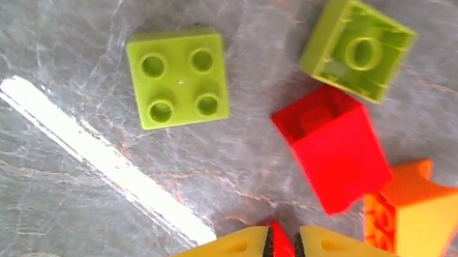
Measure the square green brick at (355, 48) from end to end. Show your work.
Real size ≈ 3.7 cm
Edge pixels: (314, 28), (397, 69)
Size in the image = √((397 - 314)² + (69 - 28)²) = 93 px
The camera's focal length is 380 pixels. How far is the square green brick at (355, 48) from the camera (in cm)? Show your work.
Distance = focal length · real size / size in the image = 380 · 3.7 / 93 = 15.1 cm
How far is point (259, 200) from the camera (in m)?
0.179
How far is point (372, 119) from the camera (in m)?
0.182
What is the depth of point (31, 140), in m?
0.143
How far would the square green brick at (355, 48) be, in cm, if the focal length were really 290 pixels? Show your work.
Distance = focal length · real size / size in the image = 290 · 3.7 / 93 = 11.5 cm
